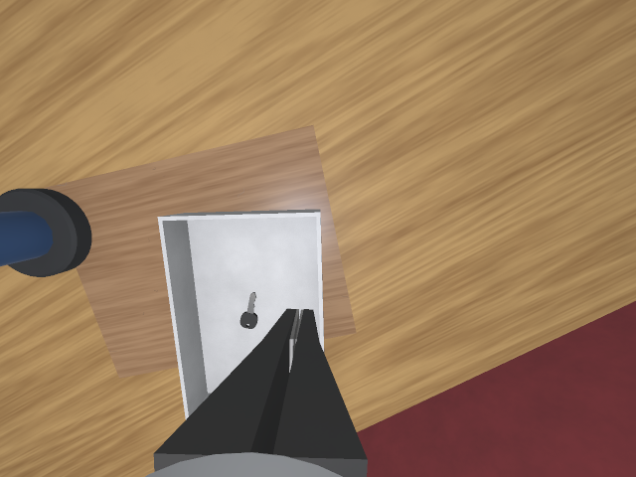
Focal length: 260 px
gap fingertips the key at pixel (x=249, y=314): 5 inches.
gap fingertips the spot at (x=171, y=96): 10 inches.
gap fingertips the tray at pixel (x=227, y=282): 6 inches.
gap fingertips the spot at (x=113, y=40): 12 inches.
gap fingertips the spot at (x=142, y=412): 12 inches.
